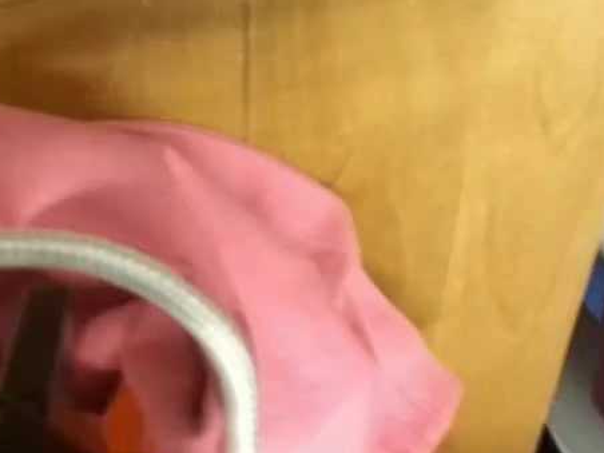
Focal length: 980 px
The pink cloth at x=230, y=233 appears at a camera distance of 0.230 m.
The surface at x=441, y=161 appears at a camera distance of 0.328 m.
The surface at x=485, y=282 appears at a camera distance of 0.388 m.
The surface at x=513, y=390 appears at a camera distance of 0.454 m.
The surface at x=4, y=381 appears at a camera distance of 0.122 m.
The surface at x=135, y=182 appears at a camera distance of 0.210 m.
